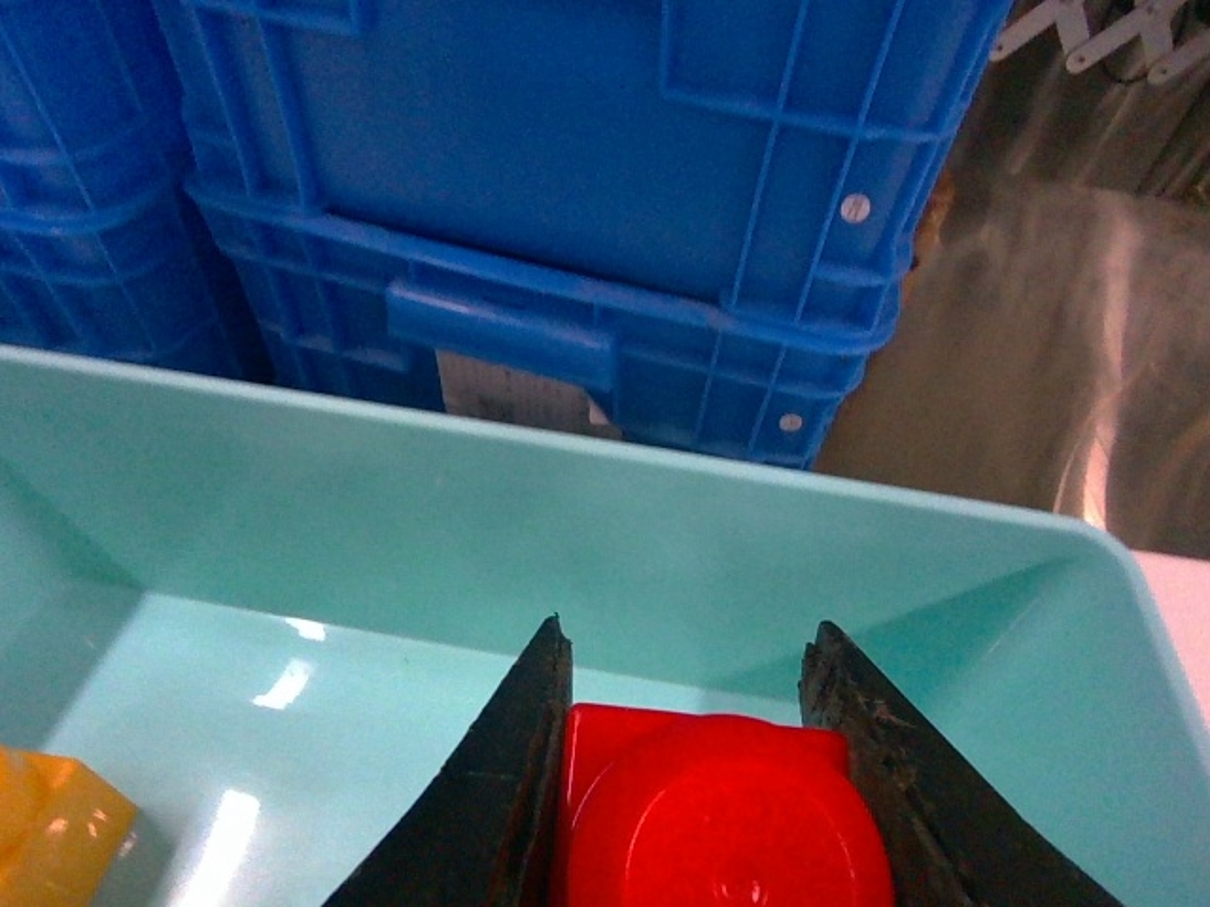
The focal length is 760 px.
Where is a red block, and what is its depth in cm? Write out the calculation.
Location: (717, 813)
Endpoints: (558, 804), (866, 804)
Size in pixels = 866 - 558 = 308 px
Actual size ≈ 2.9 cm
Distance = focal length · actual size / size in pixels = 760 · 2.9 / 308 = 7.2 cm
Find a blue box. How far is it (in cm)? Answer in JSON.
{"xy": [568, 171], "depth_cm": 28.5}
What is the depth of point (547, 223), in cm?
30.4
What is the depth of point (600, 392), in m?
0.34
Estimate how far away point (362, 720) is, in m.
0.23
